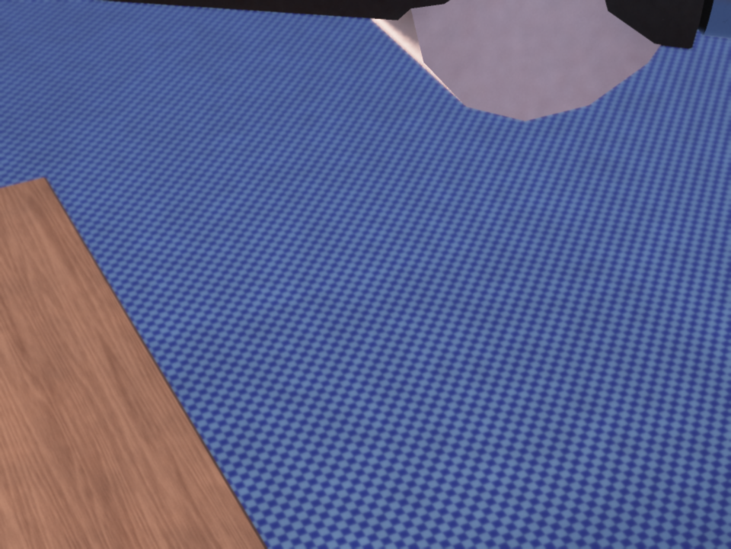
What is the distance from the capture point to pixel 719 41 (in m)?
3.147

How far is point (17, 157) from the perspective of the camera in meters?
2.756

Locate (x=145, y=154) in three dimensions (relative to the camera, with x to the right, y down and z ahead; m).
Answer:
(-0.441, -0.240, 2.759)

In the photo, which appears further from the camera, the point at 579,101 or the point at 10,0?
the point at 10,0

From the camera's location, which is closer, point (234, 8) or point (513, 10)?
point (234, 8)

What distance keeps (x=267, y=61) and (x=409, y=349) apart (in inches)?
42.99

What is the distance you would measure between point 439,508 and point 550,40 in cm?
158.9

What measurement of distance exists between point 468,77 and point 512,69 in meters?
0.014

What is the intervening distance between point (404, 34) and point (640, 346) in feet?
6.240

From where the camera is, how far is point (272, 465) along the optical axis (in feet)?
6.591

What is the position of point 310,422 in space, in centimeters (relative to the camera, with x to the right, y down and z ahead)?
(-8.3, 22.3, 208.7)

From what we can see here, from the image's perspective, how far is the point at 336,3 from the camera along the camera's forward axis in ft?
1.110

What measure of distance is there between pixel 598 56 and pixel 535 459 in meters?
1.652

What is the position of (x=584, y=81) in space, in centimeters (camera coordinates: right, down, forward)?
(6.5, -5.7, 40.7)

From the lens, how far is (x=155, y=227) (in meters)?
2.537

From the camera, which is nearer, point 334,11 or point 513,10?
point 334,11

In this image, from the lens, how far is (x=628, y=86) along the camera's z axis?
2.971 m

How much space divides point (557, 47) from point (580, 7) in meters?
0.013

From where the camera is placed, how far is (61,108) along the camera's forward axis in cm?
292.3

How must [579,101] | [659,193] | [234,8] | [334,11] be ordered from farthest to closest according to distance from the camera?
[659,193]
[579,101]
[334,11]
[234,8]

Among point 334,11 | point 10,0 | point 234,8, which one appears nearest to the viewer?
point 234,8

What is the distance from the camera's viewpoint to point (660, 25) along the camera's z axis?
1.311 feet

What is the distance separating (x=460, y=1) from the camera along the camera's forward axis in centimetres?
37.4
